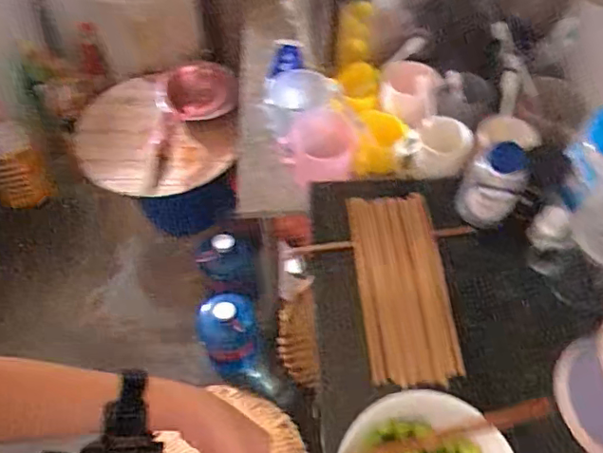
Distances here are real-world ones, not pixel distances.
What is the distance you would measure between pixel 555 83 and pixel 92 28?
1233 millimetres

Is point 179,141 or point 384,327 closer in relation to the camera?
point 384,327

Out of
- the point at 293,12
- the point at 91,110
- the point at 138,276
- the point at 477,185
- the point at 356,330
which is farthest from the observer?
the point at 138,276

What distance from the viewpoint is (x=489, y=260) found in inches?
28.81

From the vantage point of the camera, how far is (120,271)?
169.7 cm

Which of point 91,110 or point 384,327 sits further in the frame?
point 91,110

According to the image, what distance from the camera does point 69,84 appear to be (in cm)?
157.0

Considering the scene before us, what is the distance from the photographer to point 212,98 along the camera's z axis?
4.754 ft

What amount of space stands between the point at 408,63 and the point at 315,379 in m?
0.789

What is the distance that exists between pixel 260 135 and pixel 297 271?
1.515 feet

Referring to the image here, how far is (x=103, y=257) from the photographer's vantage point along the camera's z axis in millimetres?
1689

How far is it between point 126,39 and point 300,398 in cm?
106.6

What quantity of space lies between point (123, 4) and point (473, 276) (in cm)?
116.5

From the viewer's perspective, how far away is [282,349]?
128.8 cm

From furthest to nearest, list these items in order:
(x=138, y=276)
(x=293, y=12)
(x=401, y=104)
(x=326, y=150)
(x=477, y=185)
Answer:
1. (x=138, y=276)
2. (x=293, y=12)
3. (x=401, y=104)
4. (x=326, y=150)
5. (x=477, y=185)

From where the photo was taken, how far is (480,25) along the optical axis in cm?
107.7

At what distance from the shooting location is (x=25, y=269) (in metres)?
1.695

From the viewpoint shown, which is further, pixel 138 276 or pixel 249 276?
pixel 138 276

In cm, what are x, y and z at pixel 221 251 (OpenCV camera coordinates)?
(-19.7, 6.1, 136.4)

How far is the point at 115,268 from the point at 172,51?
0.672 m

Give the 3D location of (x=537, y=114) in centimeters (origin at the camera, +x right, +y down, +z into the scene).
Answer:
(37.6, -17.9, 87.4)

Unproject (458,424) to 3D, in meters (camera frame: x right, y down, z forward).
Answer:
(0.159, 0.200, 0.558)

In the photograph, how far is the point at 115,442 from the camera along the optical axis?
484mm
